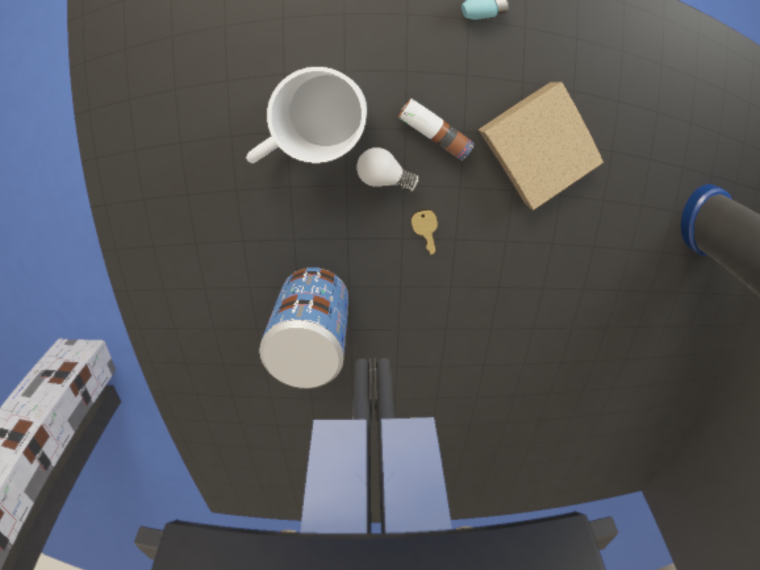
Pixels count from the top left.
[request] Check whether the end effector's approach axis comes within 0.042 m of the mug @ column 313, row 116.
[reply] No.
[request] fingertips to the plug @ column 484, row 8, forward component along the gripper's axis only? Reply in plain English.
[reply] Roughly 0.246 m.
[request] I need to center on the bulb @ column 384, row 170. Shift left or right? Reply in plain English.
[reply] It's right for the bulb @ column 384, row 170.
